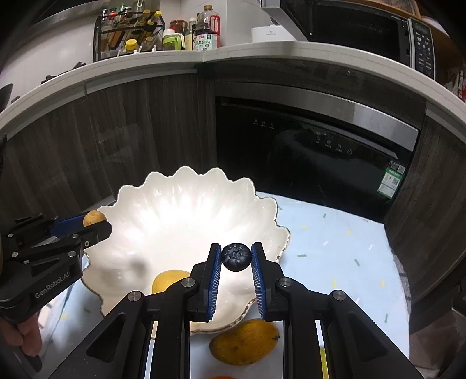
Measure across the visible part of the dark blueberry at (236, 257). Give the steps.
Actual span ~ 1.9 cm
Edges: (236, 242), (236, 271)
Span in the image = 271 - 242 = 29 px
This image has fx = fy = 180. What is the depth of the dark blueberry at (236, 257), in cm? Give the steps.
Distance = focal length * actual span / span in the image = 180 * 1.9 / 29 = 11.8 cm
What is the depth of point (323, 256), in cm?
25.3
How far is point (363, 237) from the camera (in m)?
0.271
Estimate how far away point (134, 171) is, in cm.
48.5
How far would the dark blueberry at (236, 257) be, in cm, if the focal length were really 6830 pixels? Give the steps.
Distance = focal length * actual span / span in the image = 6830 * 1.9 / 29 = 447.5 cm
